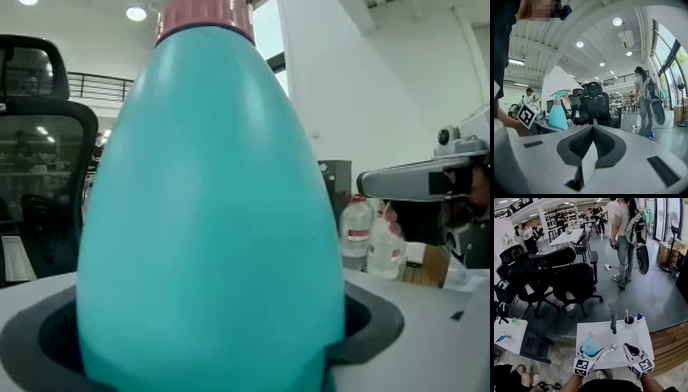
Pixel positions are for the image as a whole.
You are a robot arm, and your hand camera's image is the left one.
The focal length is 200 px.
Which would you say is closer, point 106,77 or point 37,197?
point 37,197

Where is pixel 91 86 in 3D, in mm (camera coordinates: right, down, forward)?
(-3769, -2713, 3509)

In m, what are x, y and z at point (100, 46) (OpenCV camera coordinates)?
(-3.487, -3.700, 3.228)

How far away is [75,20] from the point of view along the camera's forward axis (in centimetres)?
245.6

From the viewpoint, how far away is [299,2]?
212.7cm

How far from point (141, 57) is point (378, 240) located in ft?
20.32

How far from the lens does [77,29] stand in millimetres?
2638

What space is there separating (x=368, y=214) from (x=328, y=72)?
1800 millimetres

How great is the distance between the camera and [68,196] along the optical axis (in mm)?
434

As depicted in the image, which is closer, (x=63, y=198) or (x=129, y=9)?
(x=63, y=198)

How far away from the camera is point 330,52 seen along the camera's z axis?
2107 millimetres

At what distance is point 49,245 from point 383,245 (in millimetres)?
2055

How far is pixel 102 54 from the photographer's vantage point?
11.068 feet

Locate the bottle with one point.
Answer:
(211, 269)

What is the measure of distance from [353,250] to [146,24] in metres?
6.45

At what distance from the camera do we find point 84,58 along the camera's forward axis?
3.11 meters

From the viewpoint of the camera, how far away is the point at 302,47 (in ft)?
7.69

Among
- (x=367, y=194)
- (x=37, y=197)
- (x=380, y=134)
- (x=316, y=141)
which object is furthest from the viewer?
(x=316, y=141)
